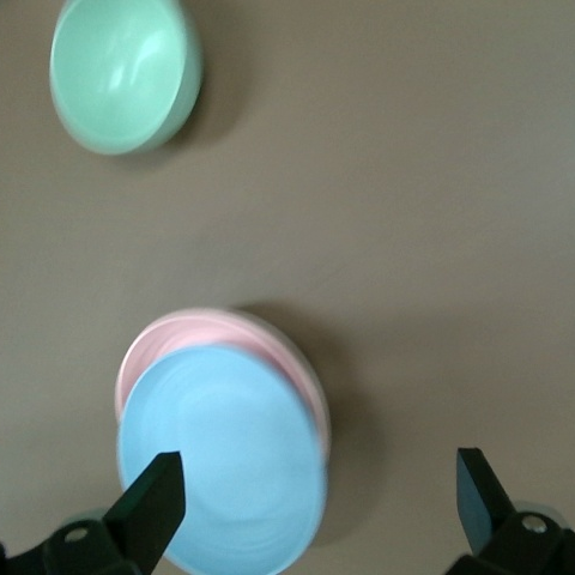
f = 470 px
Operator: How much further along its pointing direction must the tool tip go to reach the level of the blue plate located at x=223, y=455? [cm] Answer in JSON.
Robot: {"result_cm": 18.7}
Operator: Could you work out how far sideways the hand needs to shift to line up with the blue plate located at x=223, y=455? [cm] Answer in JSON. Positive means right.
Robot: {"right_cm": -8.7}
